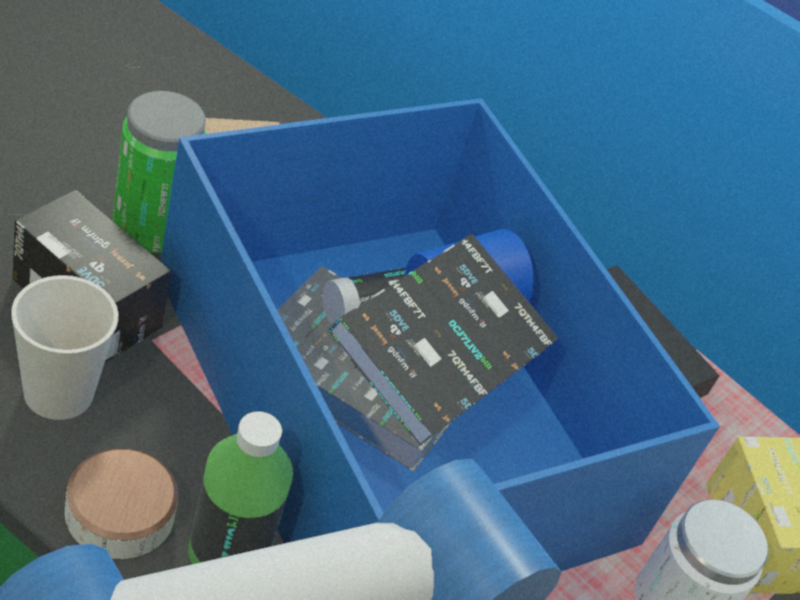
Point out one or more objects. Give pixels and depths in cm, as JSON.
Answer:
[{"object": "can", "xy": [121, 502], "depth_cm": 102.7}, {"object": "jar", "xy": [151, 163], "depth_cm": 117.5}]

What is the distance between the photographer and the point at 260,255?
1278mm

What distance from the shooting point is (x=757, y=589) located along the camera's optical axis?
114.8 cm

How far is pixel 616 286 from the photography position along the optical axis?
1124 mm

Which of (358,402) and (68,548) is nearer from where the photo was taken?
(68,548)

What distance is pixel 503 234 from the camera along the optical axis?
3.934 ft

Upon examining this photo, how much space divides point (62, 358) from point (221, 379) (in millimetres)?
152

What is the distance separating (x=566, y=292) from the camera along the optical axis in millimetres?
1184

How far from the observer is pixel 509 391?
1243mm

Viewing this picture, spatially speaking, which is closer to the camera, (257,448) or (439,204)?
(257,448)

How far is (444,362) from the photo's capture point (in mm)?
1078

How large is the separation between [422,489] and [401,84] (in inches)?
45.60

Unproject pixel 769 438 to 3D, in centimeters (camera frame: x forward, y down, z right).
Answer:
(118.0, 12.2, 32.5)

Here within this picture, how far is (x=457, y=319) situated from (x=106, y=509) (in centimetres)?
31.8

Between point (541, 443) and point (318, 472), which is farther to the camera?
point (541, 443)

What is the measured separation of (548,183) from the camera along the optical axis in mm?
1741

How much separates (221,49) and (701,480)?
2.313 ft

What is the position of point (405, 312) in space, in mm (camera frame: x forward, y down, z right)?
(1085, 10, 4)
